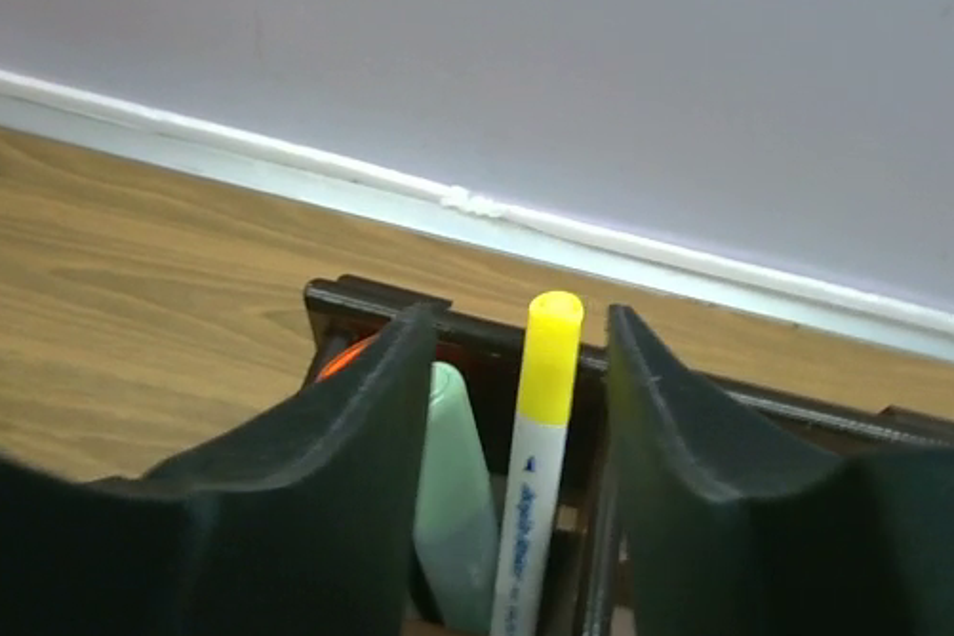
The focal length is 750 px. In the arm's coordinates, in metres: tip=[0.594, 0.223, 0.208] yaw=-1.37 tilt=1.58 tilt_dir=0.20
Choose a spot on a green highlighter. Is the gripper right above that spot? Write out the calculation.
Green highlighter: pixel (456, 537)
Where the gripper would land: (502, 393)
Offset right in the image ≈ -0.008 m
Offset up in the image ≈ -0.022 m
Image right, in the arm's axes = (cos(yaw), sin(yaw)) = (cos(-1.37), sin(-1.37)) = (0.199, -0.980)
Image up, in the arm's axes = (-sin(yaw), cos(yaw)) = (0.980, 0.199)
Move = offset right × image right + offset up × image up = -0.008 × (0.199, -0.980) + (-0.022) × (0.980, 0.199) = (-0.023, 0.003) m
New position = tip + move = (0.594, 0.223) + (-0.023, 0.003) = (0.571, 0.226) m
Distance to move = √((-0.023)² + 0.003²) = 0.023 m
Lined up (within 0.02 m)? 0.023 ≥ 0.02, so no
